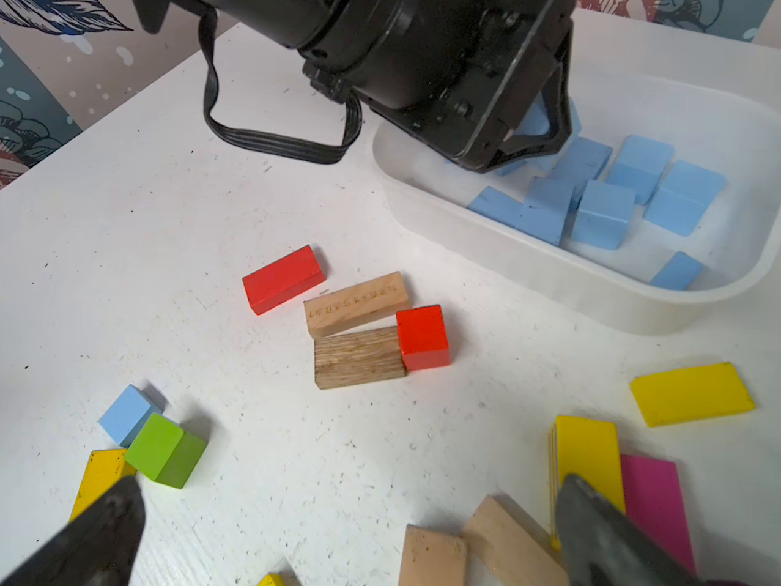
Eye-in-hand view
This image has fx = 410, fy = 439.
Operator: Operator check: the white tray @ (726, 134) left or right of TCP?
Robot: right
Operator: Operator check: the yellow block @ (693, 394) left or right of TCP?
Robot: right
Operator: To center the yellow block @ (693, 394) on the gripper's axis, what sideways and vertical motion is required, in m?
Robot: right 0.186, then down 0.073
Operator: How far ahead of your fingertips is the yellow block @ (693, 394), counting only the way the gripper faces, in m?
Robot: 0.110
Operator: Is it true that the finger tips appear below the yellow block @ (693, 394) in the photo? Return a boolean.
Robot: True
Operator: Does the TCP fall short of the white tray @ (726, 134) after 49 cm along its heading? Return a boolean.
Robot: False
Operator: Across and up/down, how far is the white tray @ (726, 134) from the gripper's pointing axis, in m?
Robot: right 0.246, then up 0.036
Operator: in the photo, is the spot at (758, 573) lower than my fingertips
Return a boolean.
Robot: True
